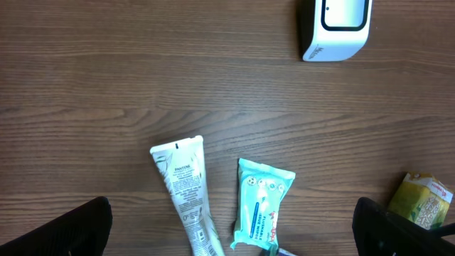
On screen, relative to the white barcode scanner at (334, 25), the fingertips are lower.
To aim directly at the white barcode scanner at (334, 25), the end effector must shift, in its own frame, up.
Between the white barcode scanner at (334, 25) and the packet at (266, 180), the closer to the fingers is the packet.
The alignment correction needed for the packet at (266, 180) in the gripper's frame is 0.051 m to the right and 0.128 m down.
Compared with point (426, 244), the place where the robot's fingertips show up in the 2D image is higher.
